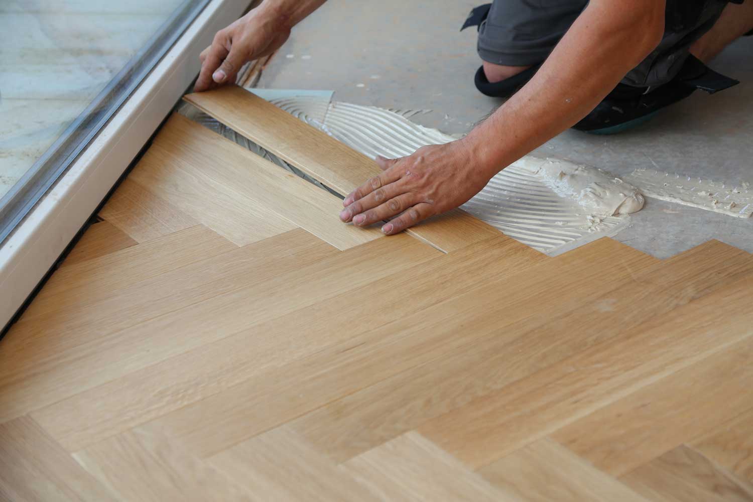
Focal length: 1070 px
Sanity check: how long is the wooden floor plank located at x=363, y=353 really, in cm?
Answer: 57.0
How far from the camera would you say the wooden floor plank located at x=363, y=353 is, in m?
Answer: 1.276
